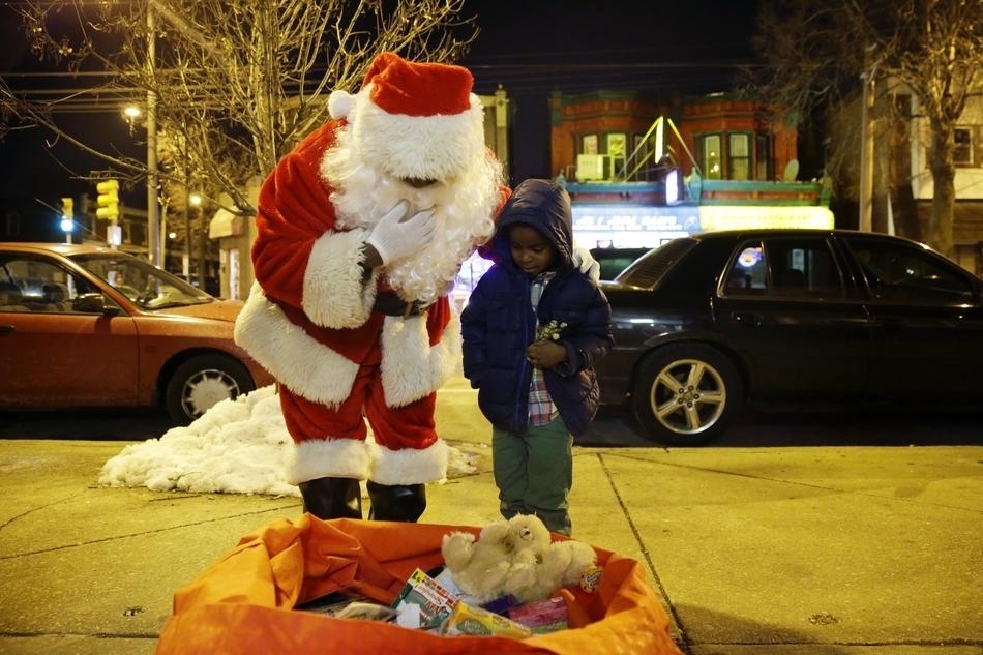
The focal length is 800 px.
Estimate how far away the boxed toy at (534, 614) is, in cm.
216.4
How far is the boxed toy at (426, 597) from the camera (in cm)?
212.1
